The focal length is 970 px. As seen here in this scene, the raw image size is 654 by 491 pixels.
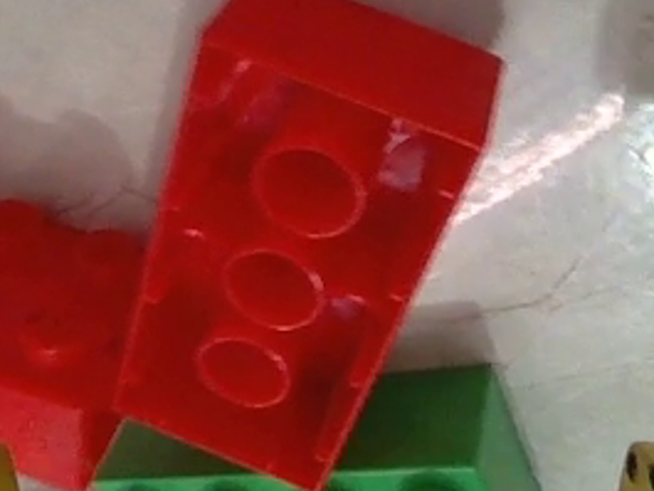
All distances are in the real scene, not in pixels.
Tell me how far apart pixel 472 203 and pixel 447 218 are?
2.5 centimetres

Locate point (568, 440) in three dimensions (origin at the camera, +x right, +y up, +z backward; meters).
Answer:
(0.036, -0.029, -0.152)

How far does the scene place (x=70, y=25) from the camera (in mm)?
128

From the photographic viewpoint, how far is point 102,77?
132mm

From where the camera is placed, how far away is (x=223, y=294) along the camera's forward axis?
129 mm

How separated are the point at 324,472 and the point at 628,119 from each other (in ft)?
0.201

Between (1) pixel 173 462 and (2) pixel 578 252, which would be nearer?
(2) pixel 578 252

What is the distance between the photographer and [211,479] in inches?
5.91

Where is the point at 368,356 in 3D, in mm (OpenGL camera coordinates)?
(5, -13, -120)

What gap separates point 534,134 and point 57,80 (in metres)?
0.066

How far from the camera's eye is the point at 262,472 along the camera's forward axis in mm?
138

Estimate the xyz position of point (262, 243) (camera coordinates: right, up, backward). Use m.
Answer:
(-0.008, 0.001, -0.115)

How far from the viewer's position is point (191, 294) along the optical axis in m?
0.129

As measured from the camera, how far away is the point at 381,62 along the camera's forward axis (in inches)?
4.04

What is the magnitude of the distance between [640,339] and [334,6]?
6.4 centimetres

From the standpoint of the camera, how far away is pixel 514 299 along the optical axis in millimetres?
137

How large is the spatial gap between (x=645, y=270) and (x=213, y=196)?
0.057m

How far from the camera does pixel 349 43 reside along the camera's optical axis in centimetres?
10.3
